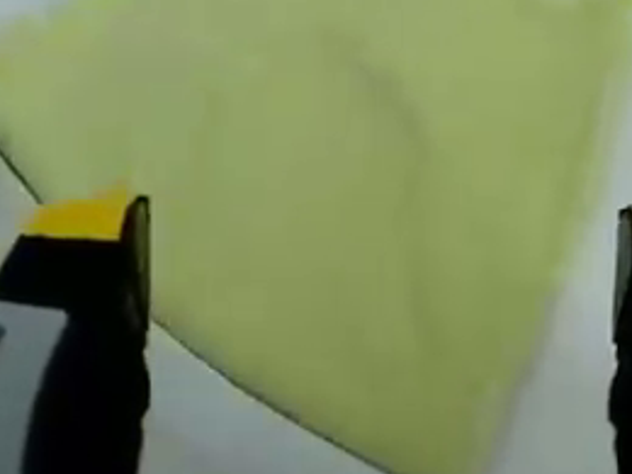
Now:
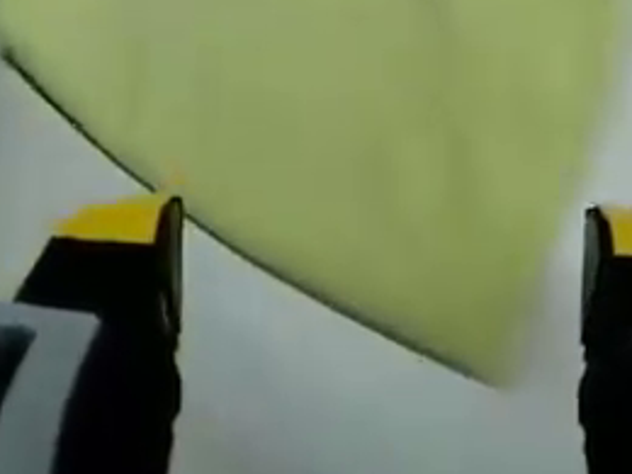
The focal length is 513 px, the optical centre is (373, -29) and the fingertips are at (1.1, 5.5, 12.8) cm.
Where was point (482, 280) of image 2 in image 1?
[443, 405]
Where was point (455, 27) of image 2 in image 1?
[428, 146]
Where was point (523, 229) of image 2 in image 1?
[487, 356]
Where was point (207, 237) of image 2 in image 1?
[176, 343]
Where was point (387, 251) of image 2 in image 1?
[350, 374]
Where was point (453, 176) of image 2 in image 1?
[418, 303]
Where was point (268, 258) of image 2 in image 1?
[234, 369]
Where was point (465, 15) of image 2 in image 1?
[439, 133]
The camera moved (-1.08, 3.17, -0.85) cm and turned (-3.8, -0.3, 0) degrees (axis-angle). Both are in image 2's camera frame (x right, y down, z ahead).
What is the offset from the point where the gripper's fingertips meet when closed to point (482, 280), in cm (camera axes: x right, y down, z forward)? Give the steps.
In image 1: (443, 405)
Lens distortion: too large to triangulate
Estimated depth ≈ 12.7 cm
Right of the camera ≈ 3.2 cm
Down from the camera ≈ 9.0 cm
From the fingertips = (right, down, depth) − fingertips = (3.2, 9.0, 12.7) − (1.1, 5.5, 12.8) = (2.1, 3.5, -0.1) cm
Would the fingertips close on that exact spot? no
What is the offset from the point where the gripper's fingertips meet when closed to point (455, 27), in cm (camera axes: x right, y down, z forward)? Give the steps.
In image 1: (428, 146)
Lens distortion: too large to triangulate
Estimated depth ≈ 20.1 cm
Right of the camera = (x − centre x) × depth ÷ focal length = (455 − 373) × 20.1 ÷ 513 = 3.2 cm
Down from the camera = (y − centre y) × depth ÷ focal length = (27 − (-29)) × 20.1 ÷ 513 = 2.2 cm
From the fingertips = (right, down, depth) − fingertips = (3.2, 2.2, 20.1) − (1.1, 5.5, 12.8) = (2.1, -3.3, 7.3) cm
Would the fingertips close on that exact spot? no
